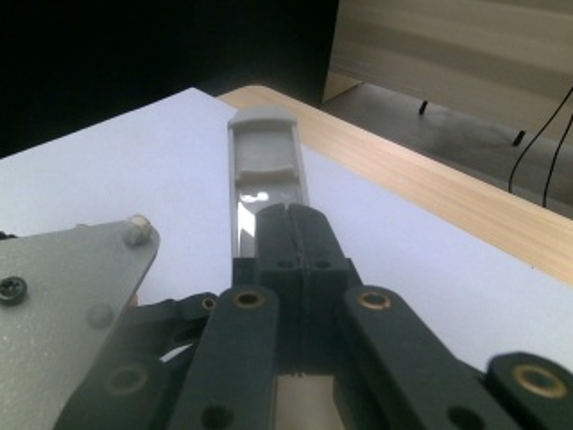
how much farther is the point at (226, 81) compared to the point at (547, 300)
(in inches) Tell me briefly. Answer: Just about 28.1 inches.
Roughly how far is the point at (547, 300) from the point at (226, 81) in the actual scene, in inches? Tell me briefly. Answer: Straight line: 34.2 inches.
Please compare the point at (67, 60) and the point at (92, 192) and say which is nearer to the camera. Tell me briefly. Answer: The point at (92, 192), I think.
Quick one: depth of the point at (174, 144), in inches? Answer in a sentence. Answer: It's about 14.8 inches away.
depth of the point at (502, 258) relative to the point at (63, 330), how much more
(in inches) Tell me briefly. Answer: Estimated 8.5 inches.
